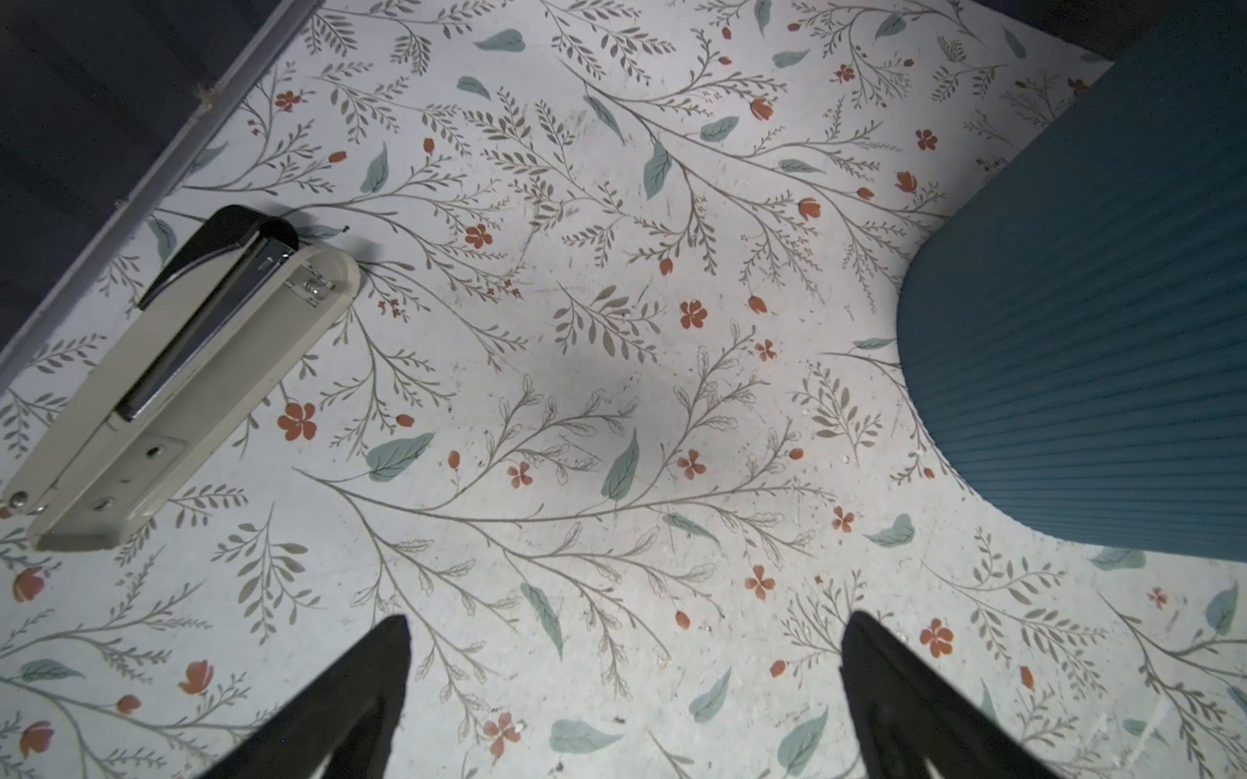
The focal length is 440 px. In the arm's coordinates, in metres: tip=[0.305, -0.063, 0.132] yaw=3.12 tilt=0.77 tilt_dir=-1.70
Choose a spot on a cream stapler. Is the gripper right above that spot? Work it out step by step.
Cream stapler: at (182, 377)
Going straight down, the gripper lands at: (592, 584)
Offset right in the image ~ -0.172 m
Offset up in the image ~ 0.080 m
Image right, in the arm's axes = (cos(yaw), sin(yaw)) = (cos(3.12), sin(3.12)) = (-1.000, 0.022)
Image up, in the arm's axes = (-sin(yaw), cos(yaw)) = (-0.022, -1.000)
Move = offset right * image right + offset up * image up = -0.172 * (-1.000, 0.022) + 0.080 * (-0.022, -1.000) = (0.170, -0.084) m
Target = tip + move = (0.305, -0.063) + (0.170, -0.084) = (0.475, -0.147) m
Length of the move = sqrt(0.170**2 + (-0.084)**2) = 0.190 m
Lined up (within 0.02 m)? 0.190 >= 0.02, so no
